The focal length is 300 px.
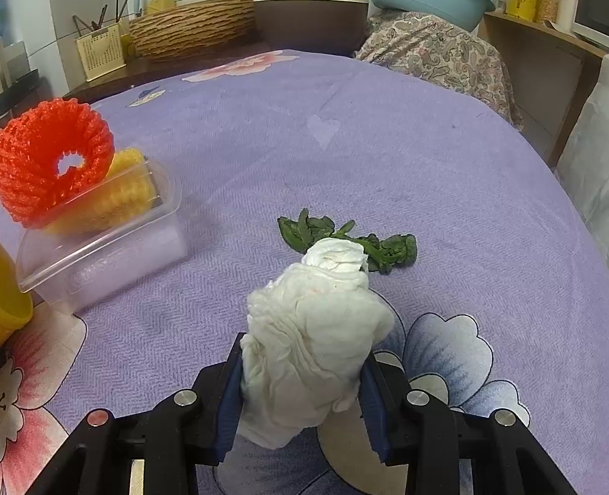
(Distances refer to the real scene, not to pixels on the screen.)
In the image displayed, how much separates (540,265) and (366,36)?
590 mm

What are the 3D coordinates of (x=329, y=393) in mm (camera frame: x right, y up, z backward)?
(8, -47, -90)

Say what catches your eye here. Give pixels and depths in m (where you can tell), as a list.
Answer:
- orange foam net (50, 168)
- clear plastic box (103, 261)
- purple flowered cloth (350, 133): 0.233 m
- wicker basket (192, 30): 0.516 m
- brown-and-cream pot (305, 6): 0.433 m
- crumpled white tissue (315, 334): 0.094 m

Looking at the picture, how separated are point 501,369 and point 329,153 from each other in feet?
0.594

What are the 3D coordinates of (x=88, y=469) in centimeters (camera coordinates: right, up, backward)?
(-4.7, -4.7, -3.9)

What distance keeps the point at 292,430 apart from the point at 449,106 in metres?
0.299

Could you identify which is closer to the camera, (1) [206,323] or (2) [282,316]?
(2) [282,316]

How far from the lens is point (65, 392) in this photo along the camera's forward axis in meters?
0.100

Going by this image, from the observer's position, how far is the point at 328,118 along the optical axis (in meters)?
0.248

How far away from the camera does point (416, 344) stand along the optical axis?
0.412 feet

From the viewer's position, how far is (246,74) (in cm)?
30.9

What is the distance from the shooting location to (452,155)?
8.38 inches

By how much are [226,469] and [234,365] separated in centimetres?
4.6

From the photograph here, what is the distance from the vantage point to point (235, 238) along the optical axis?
0.166 meters

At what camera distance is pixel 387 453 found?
60 mm

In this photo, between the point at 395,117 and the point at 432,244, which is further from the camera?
the point at 395,117

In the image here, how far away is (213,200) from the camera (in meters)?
0.186
